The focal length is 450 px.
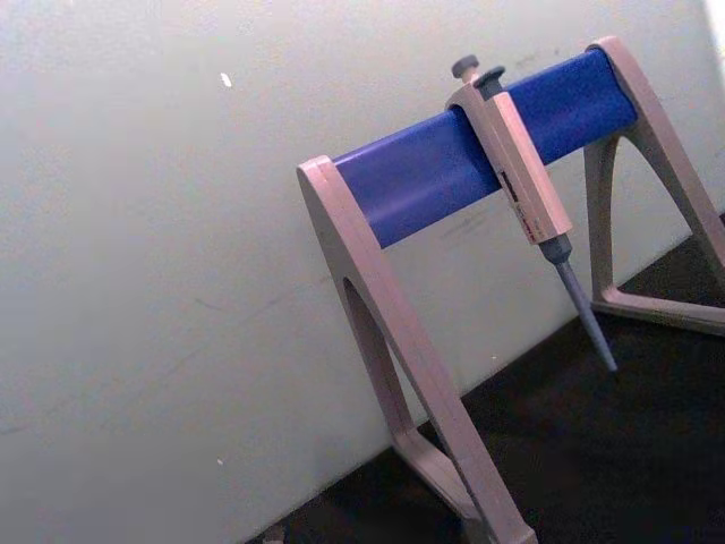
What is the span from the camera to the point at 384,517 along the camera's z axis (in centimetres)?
40.4

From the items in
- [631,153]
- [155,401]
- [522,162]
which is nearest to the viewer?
[522,162]

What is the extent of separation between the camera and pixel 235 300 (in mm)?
434

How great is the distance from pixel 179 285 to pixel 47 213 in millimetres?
120

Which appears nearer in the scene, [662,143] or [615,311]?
[662,143]

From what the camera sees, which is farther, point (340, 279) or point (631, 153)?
point (631, 153)

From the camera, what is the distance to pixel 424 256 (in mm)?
499

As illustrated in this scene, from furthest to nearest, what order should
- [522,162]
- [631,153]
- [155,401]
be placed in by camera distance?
1. [631,153]
2. [155,401]
3. [522,162]

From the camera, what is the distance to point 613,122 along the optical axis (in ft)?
1.15

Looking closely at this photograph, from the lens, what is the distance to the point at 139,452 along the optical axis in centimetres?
41.8

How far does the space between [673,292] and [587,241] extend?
0.11m

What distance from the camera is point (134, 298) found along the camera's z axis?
1.313 feet

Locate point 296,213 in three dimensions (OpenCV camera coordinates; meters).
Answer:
(-0.068, -0.052, 0.448)

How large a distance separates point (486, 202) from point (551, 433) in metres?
0.25

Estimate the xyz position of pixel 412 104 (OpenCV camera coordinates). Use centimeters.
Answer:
(5.2, -17.3, 48.0)

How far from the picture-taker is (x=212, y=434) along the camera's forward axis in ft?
1.44

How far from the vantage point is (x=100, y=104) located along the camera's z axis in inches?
14.69

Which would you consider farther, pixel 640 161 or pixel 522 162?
pixel 640 161

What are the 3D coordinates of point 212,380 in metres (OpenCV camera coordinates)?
(-0.148, 0.112, 0.434)

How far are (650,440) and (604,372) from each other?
0.10 meters

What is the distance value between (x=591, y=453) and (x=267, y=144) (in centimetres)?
39.4

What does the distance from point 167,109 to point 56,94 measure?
0.275 feet

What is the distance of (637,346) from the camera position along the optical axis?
0.45 meters
